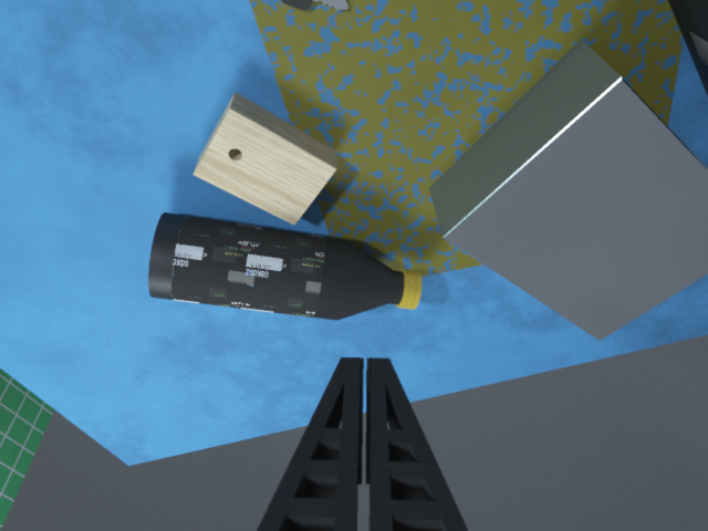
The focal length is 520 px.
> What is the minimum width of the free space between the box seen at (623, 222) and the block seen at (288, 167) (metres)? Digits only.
0.07
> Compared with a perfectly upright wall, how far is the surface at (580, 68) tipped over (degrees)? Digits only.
0
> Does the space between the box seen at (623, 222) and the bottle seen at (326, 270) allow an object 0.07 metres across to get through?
no
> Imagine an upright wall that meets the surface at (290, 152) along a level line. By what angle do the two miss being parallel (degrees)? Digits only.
90
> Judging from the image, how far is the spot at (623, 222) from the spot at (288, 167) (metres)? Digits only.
0.22
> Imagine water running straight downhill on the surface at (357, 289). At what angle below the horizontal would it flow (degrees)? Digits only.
40
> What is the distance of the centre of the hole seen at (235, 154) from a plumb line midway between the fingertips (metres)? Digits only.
0.09
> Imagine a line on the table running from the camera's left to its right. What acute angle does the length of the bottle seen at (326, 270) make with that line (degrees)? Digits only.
13
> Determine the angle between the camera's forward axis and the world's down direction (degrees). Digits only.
42
